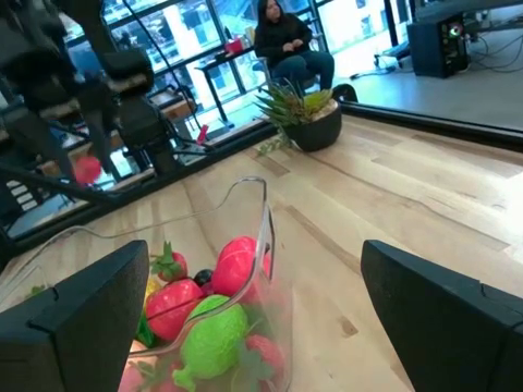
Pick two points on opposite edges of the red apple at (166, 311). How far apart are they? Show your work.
True size ≈ 5.2 cm
Edge pixels: (153, 331), (188, 279)
Apparent size = √((188 − 153)² + (331 − 279)²) = 63 px
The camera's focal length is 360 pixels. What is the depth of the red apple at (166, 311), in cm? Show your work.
Distance = focal length × true size ÷ apparent size = 360 × 5.2 ÷ 63 = 29.7 cm
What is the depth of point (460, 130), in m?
0.452
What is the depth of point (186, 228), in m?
0.525
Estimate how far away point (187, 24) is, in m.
3.574
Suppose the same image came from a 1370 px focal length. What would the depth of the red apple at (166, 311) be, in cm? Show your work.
Distance = focal length × true size ÷ apparent size = 1370 × 5.2 ÷ 63 = 113.1 cm
